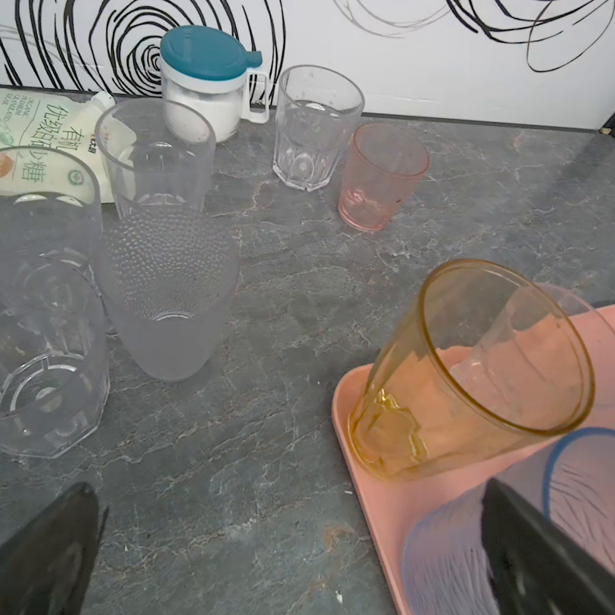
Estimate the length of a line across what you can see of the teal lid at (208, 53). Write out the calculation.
Actual size: about 9.4 cm
Edges: (161, 42), (258, 66)
Size in the image = sqrt((258 - 161)^2 + (66 - 42)^2) = 100 px
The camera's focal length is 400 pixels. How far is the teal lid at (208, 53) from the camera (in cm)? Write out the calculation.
Depth = focal length * actual size / size in the image = 400 * 9.4 / 100 = 37.6 cm
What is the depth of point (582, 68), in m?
0.612
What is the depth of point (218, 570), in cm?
22.6
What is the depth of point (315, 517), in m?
0.252
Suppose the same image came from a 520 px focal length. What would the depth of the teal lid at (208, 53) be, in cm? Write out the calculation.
Depth = focal length * actual size / size in the image = 520 * 9.4 / 100 = 48.9 cm
